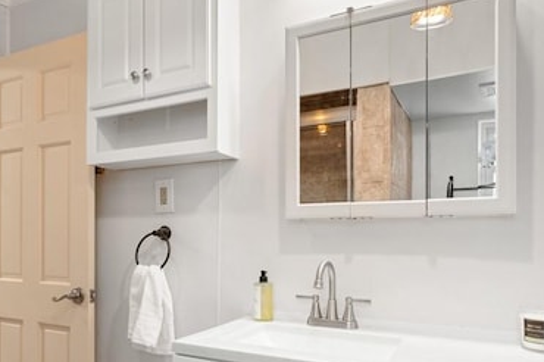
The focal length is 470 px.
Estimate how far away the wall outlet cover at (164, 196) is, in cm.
203.7
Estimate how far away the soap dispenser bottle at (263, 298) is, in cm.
173.9
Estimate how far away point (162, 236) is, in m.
2.02
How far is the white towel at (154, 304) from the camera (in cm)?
191.6
